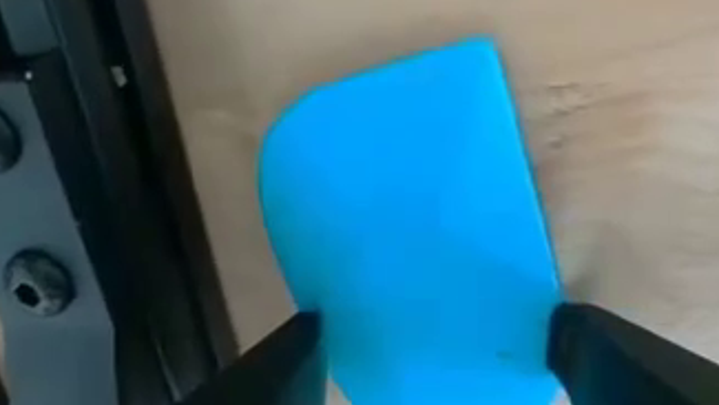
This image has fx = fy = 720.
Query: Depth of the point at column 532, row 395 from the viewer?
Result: 4.2 in
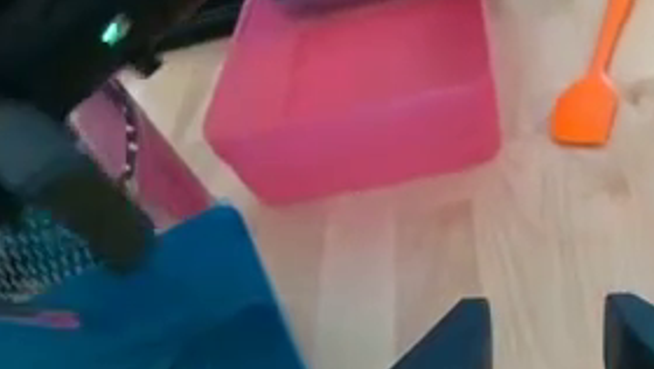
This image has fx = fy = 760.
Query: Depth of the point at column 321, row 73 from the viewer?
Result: 24.5 in
